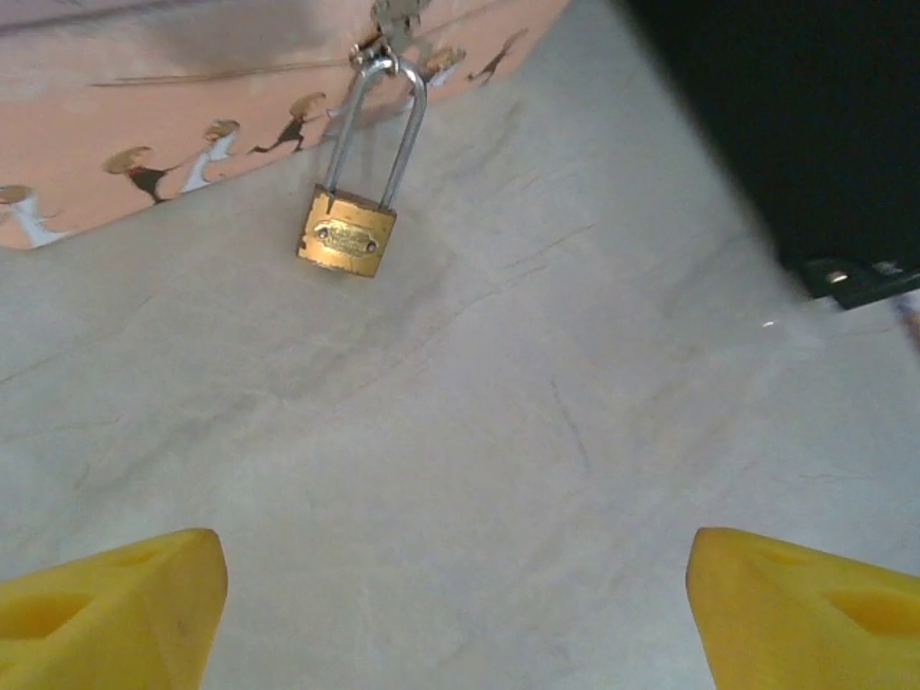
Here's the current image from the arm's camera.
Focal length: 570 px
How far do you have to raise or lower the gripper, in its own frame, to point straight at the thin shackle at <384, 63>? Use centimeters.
Up by 7.5 centimeters.

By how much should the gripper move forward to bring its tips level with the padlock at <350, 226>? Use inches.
5.0 inches.

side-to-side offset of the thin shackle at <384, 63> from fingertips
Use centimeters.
Left by 2.2 centimeters.

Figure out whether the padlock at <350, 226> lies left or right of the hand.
Left.

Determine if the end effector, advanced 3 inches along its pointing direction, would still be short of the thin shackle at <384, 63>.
Yes.

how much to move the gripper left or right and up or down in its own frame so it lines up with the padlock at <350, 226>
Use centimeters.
Left by 3.6 centimeters, up by 2.4 centimeters.

